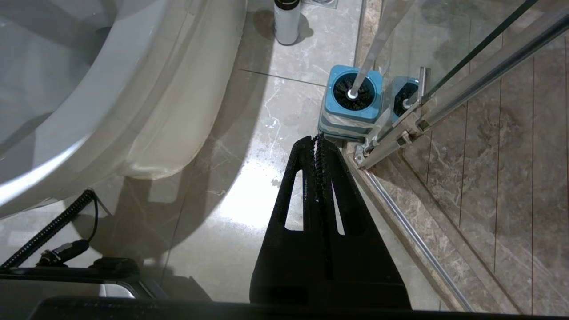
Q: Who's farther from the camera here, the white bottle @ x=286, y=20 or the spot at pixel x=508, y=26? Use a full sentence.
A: Of the white bottle @ x=286, y=20 and the spot at pixel x=508, y=26, the one farther from the camera is the white bottle @ x=286, y=20.
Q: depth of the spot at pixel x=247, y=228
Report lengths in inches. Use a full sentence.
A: In this image, the depth of the spot at pixel x=247, y=228 is roughly 25.1 in.
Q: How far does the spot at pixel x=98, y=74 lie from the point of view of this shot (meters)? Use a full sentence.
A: Seen from the camera, the spot at pixel x=98, y=74 lies at a depth of 0.287 m.
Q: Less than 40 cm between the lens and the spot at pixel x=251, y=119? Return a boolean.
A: false
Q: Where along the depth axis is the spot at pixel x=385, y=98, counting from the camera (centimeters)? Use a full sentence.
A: The spot at pixel x=385, y=98 sits 51.0 cm from the camera.
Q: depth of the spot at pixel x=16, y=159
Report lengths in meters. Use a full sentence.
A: From the lens, the spot at pixel x=16, y=159 is about 0.267 m away.
